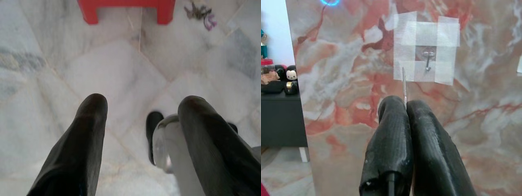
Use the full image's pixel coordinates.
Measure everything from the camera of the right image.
Farther one, the surface at 420,136 or the small metal hook @ 426,55? -> The small metal hook @ 426,55
Estimate the distance between the camera and the surface at 410,104. Answer in cm. Roughly is fine. -> 9 centimetres
Depth to the surface at 431,15, please. Answer in cm. Roughly is fine. -> 24 centimetres
Tell me how far it is between the small metal hook @ 426,55 and the surface at 420,136. Answer in cm. Roughly is fine. -> 21 centimetres
Kindly provide the distance between the surface at 410,104 and the surface at 470,79. Answer in cm. Roughly is fine. -> 23 centimetres
